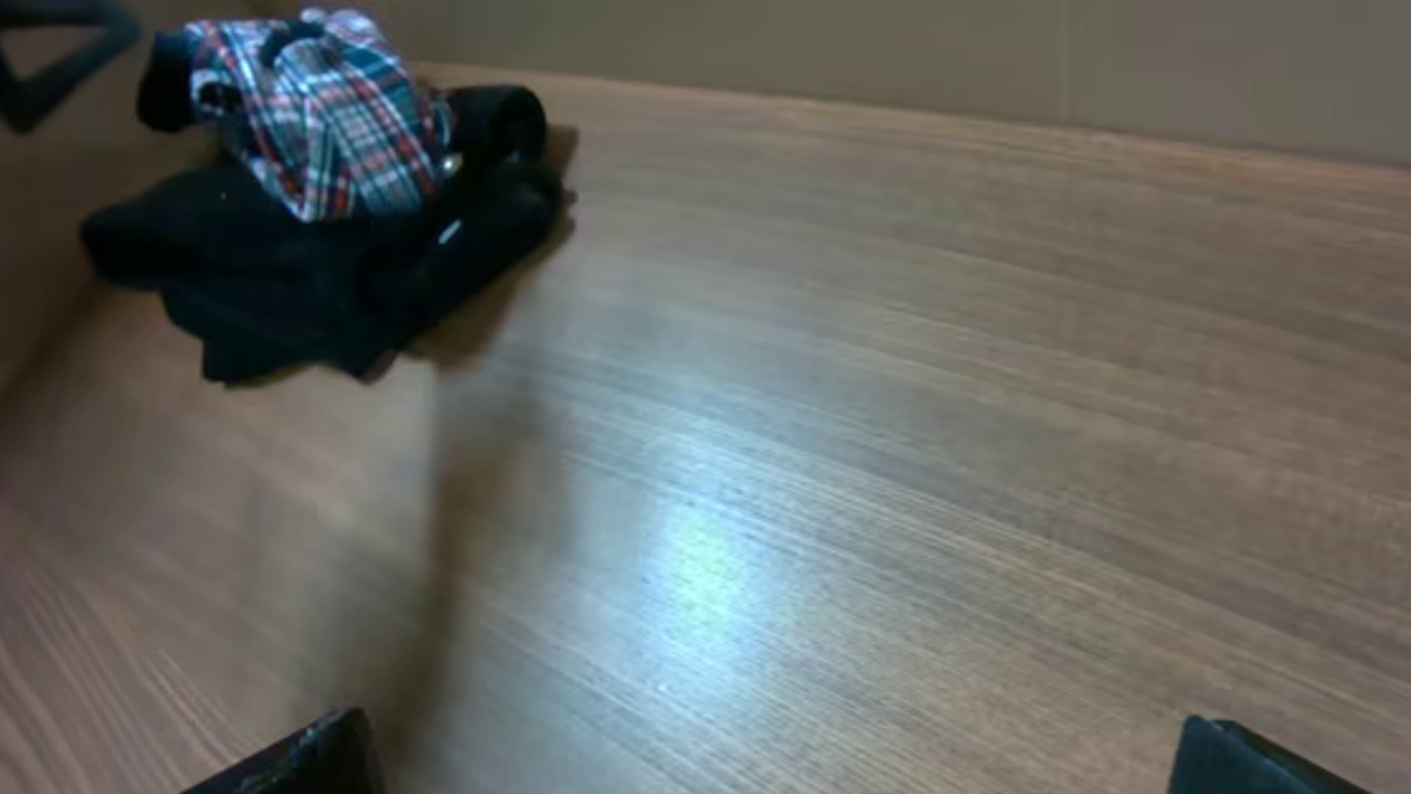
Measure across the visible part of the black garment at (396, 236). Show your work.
Actual size ≈ 29.7 cm
Edge pixels: (166, 304), (560, 188)
Size in pixels = √((560 - 166)² + (304 - 188)²) = 411 px
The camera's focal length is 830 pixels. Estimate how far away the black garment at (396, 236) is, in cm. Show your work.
Distance from the camera = focal length · actual size / size in pixels = 830 · 29.7 / 411 = 60.0 cm
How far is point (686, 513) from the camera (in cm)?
43.0
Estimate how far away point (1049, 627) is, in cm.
34.4
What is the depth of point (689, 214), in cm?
53.1
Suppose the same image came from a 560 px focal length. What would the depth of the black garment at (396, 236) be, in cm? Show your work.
Distance from the camera = focal length · actual size / size in pixels = 560 · 29.7 / 411 = 40.5 cm
